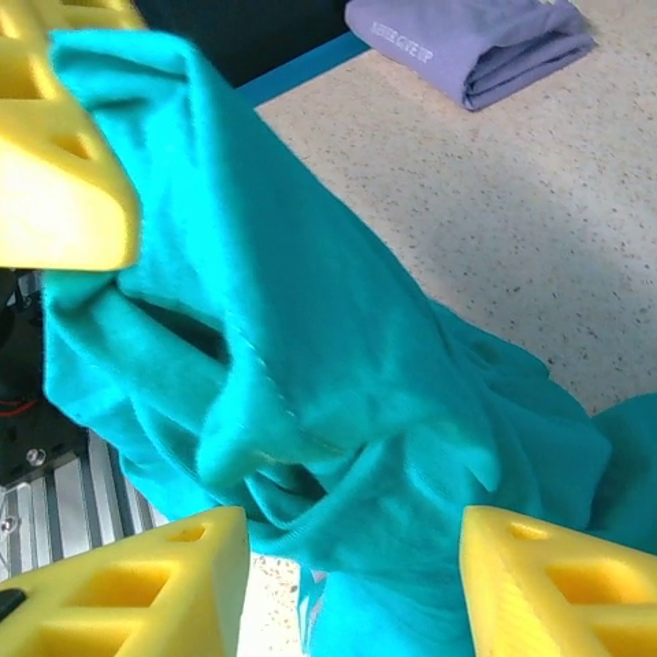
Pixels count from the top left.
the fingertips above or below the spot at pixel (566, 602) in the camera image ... above
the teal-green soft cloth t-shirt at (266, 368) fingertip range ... 4.0 cm
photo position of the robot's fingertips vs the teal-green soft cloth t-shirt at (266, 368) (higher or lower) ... lower
